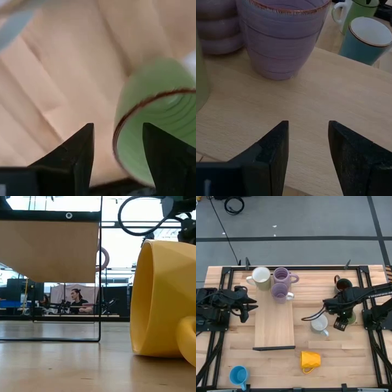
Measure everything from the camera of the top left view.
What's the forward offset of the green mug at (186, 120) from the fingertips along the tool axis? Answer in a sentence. Looking down the gripper's axis, the fingertips are behind the green mug at (186, 120) by 4.1 centimeters.
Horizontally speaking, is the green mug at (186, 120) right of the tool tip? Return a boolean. True
